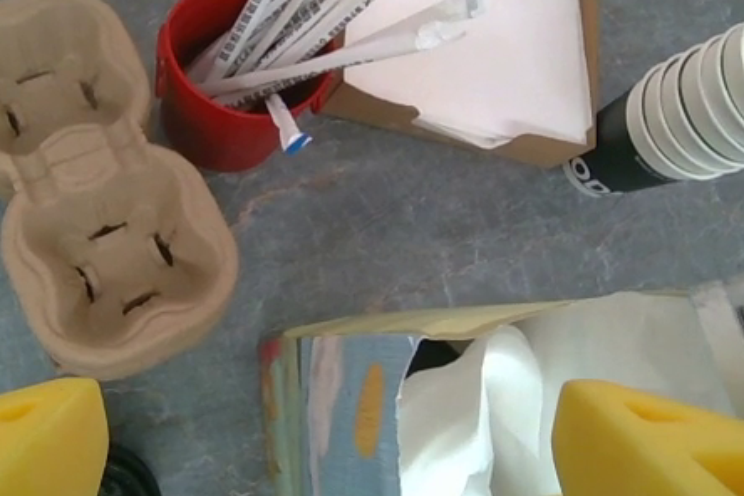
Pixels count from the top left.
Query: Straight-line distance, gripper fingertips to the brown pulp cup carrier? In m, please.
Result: 0.279
